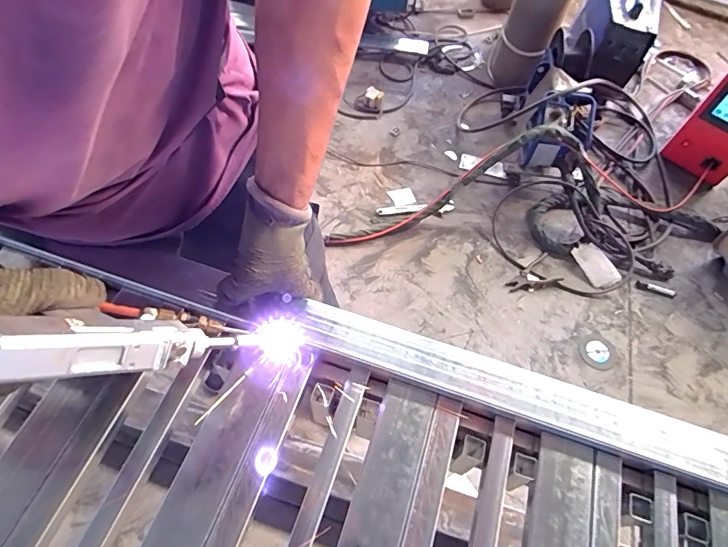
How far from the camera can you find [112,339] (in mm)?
324

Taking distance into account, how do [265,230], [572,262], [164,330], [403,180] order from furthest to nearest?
[403,180] > [572,262] > [265,230] > [164,330]

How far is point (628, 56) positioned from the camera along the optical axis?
5.964 ft

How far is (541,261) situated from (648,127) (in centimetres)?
91.4

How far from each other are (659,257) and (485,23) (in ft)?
4.65

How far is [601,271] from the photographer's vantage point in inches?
59.47

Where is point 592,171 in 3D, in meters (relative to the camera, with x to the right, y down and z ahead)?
(0.791, -0.353, 1.531)

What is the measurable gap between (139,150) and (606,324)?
1.47m

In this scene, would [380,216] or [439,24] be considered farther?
[439,24]

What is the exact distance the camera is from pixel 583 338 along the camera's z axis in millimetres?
1410

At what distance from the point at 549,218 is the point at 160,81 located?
1584 millimetres

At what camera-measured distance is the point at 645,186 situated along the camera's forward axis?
5.695ft

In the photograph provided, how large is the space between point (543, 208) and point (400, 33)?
112.1 centimetres

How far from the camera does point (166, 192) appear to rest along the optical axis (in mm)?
451

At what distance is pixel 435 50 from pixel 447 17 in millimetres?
322

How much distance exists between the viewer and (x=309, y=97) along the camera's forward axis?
37.5cm

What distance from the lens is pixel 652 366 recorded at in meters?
1.37

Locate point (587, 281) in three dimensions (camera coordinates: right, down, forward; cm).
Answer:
(75.9, 2.7, 150.2)

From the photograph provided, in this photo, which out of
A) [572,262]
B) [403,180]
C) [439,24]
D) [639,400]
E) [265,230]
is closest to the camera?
[265,230]

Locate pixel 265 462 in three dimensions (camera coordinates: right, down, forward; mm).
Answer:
(-93, 178, 418)

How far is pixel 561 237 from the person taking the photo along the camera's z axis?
160.3 centimetres

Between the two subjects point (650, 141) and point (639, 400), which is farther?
point (650, 141)
